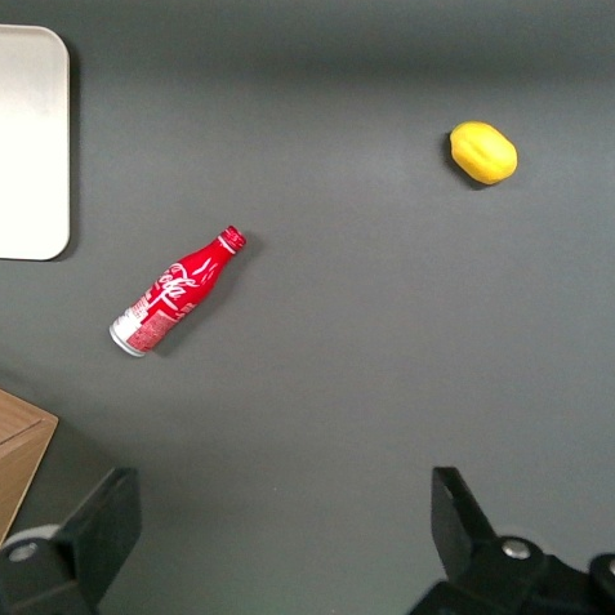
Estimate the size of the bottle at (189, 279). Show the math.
Physical span: about 18.8 cm
Edge pixels: (122, 347), (239, 230)
Apparent span = sqrt((239 - 122)^2 + (347 - 230)^2) = 165 px
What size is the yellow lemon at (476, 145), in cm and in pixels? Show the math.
Physical span: about 8.1 cm
Edge pixels: (457, 126), (507, 176)
Apparent span = sqrt((507 - 457)^2 + (176 - 126)^2) = 71 px
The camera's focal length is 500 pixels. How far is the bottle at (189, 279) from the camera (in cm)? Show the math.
Depth = focal length * physical span / apparent span = 500 * 18.8 / 165 = 57.0 cm
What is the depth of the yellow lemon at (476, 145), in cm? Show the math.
Depth = focal length * physical span / apparent span = 500 * 8.1 / 71 = 57.0 cm
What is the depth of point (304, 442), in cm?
62.5
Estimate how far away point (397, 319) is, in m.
0.610
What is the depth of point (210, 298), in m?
0.607
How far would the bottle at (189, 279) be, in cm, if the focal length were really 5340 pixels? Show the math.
Depth = focal length * physical span / apparent span = 5340 * 18.8 / 165 = 608.4 cm
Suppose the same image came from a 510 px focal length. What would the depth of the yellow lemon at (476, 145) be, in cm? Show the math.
Depth = focal length * physical span / apparent span = 510 * 8.1 / 71 = 58.2 cm
